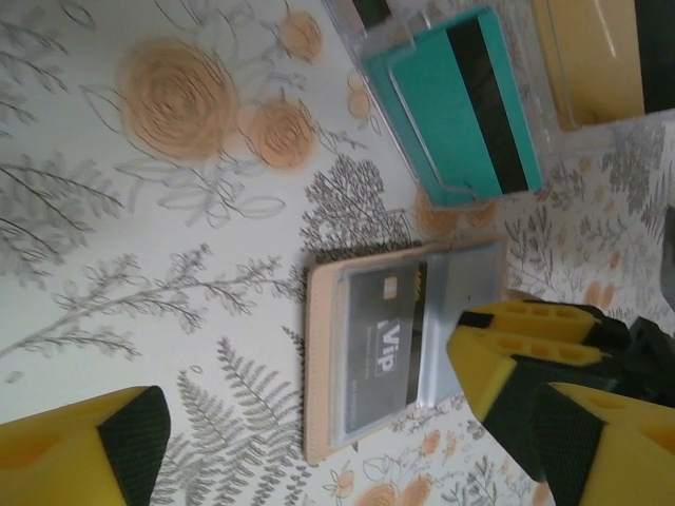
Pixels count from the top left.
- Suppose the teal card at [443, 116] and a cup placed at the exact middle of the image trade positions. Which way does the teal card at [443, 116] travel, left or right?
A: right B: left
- B
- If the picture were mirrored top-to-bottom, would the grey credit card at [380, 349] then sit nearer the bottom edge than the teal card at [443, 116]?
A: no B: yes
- A
